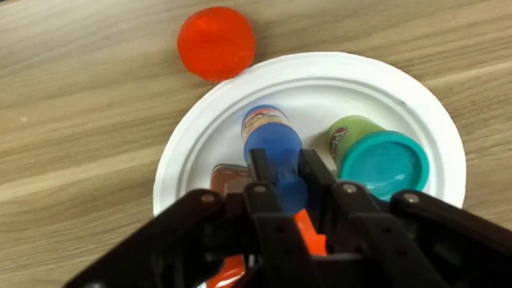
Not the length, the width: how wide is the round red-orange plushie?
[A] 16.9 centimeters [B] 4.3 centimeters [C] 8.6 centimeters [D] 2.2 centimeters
[B] 4.3 centimeters
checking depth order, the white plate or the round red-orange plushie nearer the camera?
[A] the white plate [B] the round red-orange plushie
[B] the round red-orange plushie
